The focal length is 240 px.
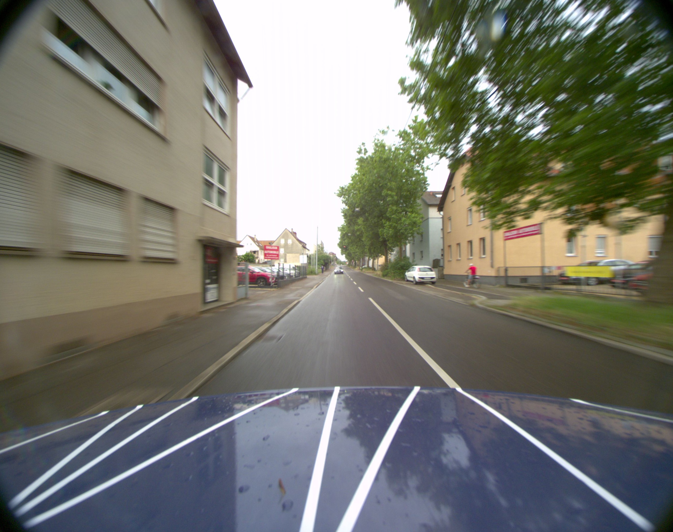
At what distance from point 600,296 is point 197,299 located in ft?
54.6

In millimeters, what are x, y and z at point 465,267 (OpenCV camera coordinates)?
(11803, -148, 21877)

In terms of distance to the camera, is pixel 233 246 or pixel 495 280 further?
pixel 495 280

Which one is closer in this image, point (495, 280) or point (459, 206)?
point (495, 280)

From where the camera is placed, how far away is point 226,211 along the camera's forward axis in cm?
927

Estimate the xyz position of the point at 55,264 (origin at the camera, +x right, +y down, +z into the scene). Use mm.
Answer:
(-4338, -61, 3637)

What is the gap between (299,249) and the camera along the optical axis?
224 feet

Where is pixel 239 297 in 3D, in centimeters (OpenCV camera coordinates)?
(-438, 126, 1054)

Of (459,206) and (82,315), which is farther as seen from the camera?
(459,206)

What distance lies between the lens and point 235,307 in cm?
945

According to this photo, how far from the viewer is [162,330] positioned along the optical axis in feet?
19.2

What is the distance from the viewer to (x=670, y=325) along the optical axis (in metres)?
4.31

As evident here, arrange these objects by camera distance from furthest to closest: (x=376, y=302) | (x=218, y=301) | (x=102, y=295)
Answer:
(x=376, y=302), (x=218, y=301), (x=102, y=295)

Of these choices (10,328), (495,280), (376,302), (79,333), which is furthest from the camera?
(495,280)

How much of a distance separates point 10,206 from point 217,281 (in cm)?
636

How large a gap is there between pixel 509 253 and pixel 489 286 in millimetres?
2848

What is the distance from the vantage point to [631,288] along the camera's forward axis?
34.5 feet

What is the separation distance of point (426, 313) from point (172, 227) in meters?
8.00

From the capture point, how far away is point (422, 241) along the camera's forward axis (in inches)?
1318

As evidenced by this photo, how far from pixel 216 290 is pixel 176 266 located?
2.26 metres

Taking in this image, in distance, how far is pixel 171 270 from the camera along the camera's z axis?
20.2ft

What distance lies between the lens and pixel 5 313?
10.2 feet

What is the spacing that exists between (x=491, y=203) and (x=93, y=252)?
1150 centimetres
